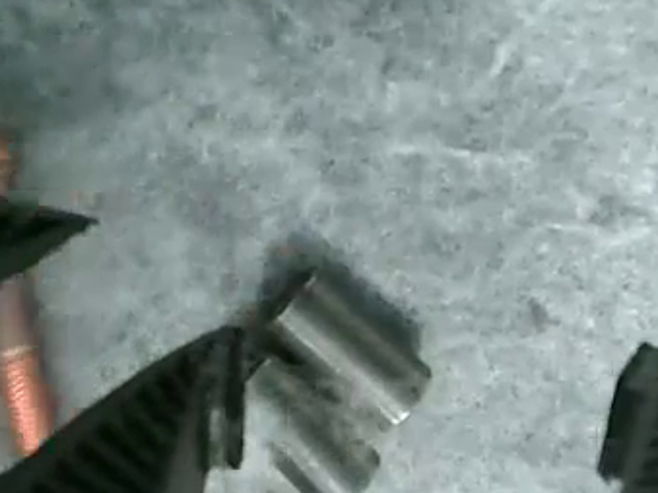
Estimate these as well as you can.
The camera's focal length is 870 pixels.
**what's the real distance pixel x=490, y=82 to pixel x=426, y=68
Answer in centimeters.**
roughly 1.4 cm

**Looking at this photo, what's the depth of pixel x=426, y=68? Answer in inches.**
Looks like 7.4 in.

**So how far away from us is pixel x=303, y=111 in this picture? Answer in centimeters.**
I'd say 18.5 cm.

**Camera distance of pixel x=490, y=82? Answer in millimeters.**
Roughly 188 mm from the viewpoint.

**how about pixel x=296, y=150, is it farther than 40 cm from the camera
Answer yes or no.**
no

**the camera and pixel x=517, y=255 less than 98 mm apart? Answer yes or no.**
no

